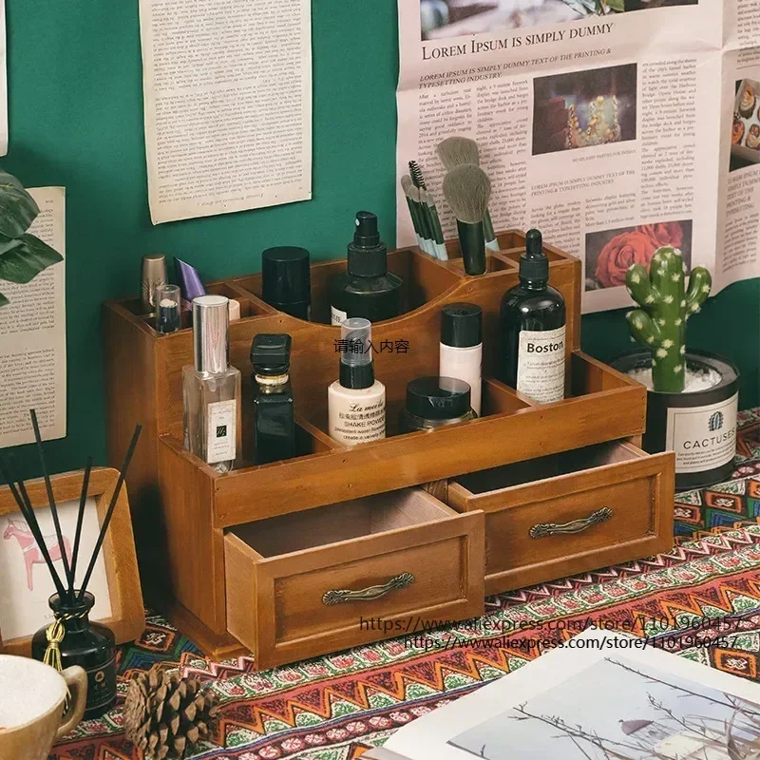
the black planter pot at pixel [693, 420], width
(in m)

Roughly 0.065 m.

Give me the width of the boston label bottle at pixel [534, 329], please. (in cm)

Best guess: 4.0 cm.

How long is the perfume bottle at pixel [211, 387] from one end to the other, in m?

Maybe 0.100 m.

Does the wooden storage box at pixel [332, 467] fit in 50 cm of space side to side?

Yes.

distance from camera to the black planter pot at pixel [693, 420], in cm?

139.3 cm, roughly.

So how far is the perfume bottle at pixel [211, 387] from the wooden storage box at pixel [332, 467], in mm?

About 83 mm apart.

